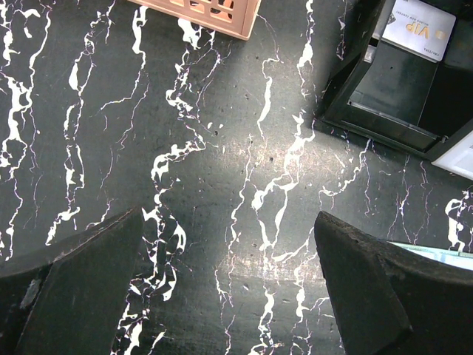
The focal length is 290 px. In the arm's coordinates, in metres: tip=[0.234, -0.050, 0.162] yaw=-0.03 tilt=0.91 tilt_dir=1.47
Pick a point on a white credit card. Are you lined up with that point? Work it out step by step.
White credit card: at (419, 27)
Where the gripper would land if it went straight down: (218, 202)
Gap right in the picture ≈ 0.215 m
Gap up in the picture ≈ 0.188 m
Picture right, in the arm's axes = (cos(yaw), sin(yaw)) = (cos(-0.03), sin(-0.03)) = (1.000, -0.030)
Picture up, in the arm's axes = (-sin(yaw), cos(yaw)) = (0.030, 1.000)
Move = gap right · picture right + gap up · picture up = 0.215 · (1.000, -0.030) + 0.188 · (0.030, 1.000) = (0.221, 0.182) m
Target = tip + move = (0.234, -0.050) + (0.221, 0.182) = (0.455, 0.132) m
Distance to move = √(0.221² + 0.182²) = 0.286 m
Lined up (within 0.02 m)? 0.286 ≥ 0.02, so no
